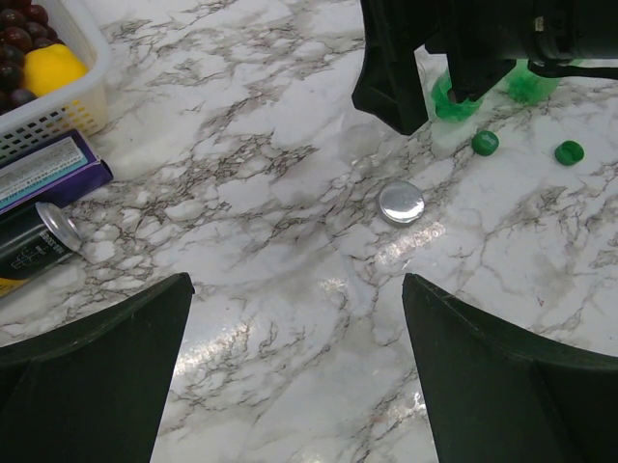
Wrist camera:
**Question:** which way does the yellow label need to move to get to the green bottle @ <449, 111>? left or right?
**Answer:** right

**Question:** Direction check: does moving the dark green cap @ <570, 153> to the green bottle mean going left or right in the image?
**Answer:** left

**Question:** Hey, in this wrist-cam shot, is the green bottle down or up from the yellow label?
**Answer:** up

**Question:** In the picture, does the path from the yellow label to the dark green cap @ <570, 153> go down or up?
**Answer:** up

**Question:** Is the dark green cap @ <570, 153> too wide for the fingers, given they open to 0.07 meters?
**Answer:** no

